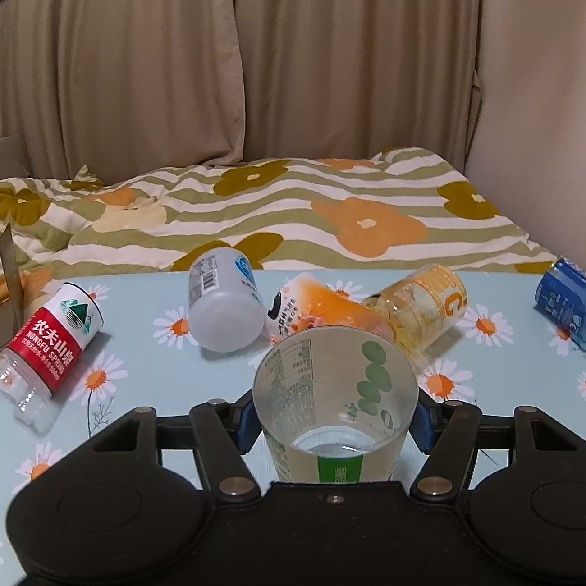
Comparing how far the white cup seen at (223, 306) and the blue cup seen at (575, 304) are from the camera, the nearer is the white cup.
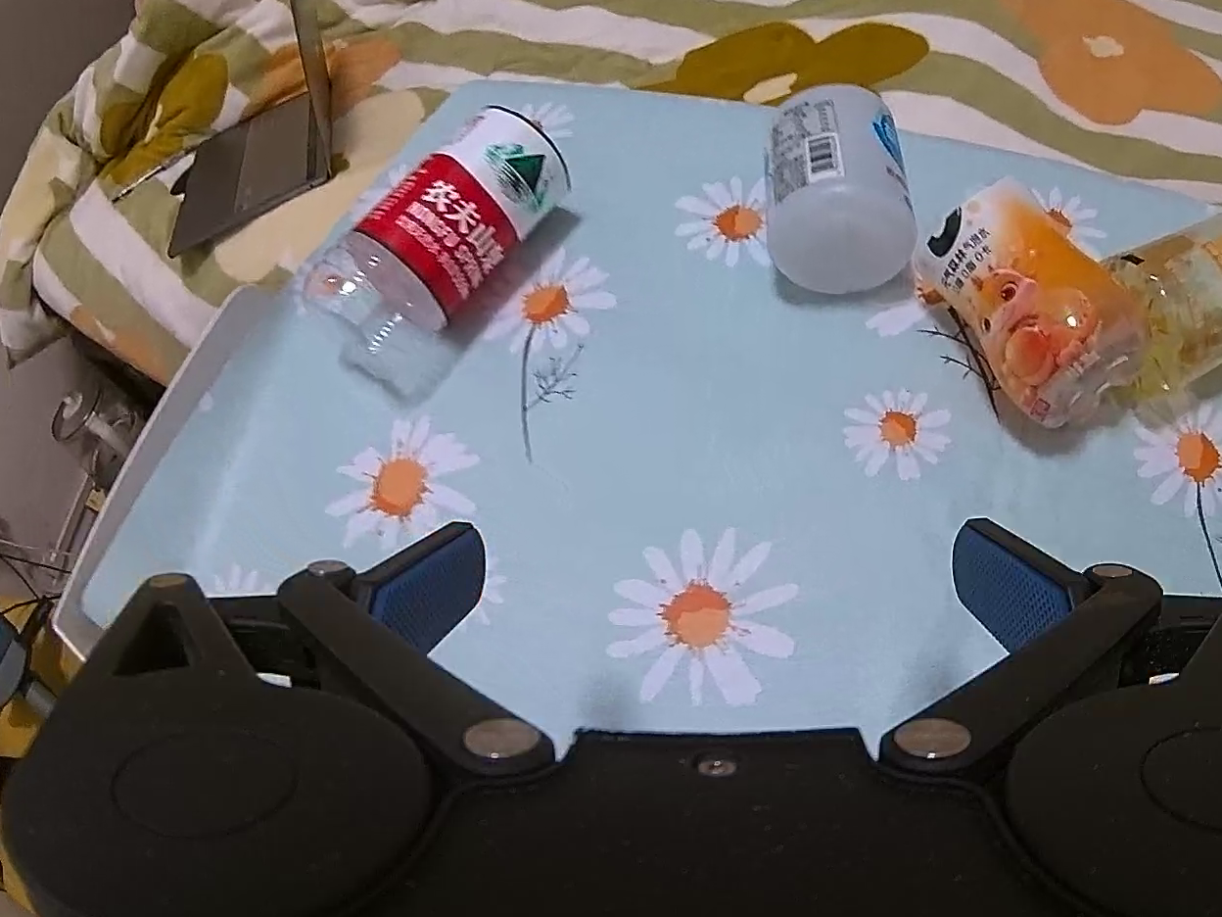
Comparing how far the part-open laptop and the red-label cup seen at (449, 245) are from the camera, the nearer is the red-label cup.
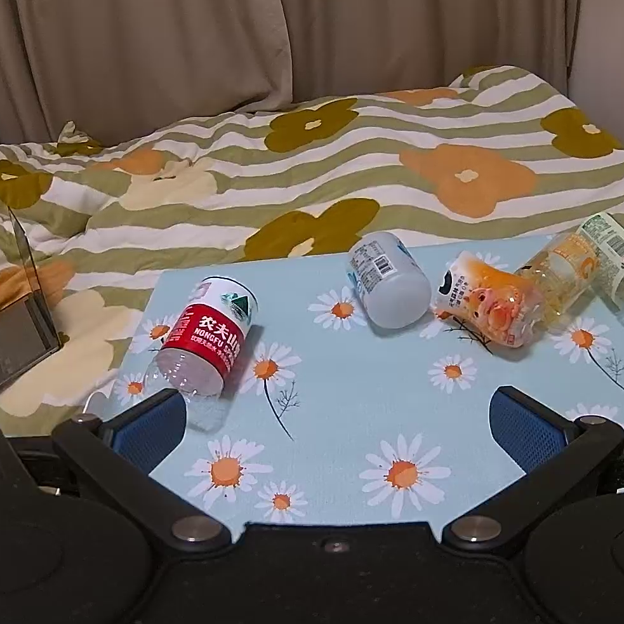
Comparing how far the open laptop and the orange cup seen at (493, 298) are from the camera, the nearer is the orange cup.
